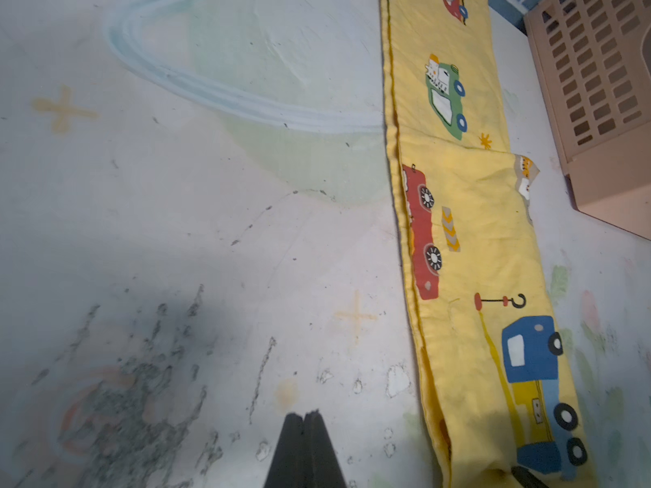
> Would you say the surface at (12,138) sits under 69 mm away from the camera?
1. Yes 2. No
2.
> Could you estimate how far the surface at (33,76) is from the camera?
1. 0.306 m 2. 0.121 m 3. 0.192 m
2.
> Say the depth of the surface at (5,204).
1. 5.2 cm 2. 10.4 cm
2.
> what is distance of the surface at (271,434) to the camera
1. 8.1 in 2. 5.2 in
2.
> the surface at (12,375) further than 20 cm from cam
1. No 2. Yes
1.
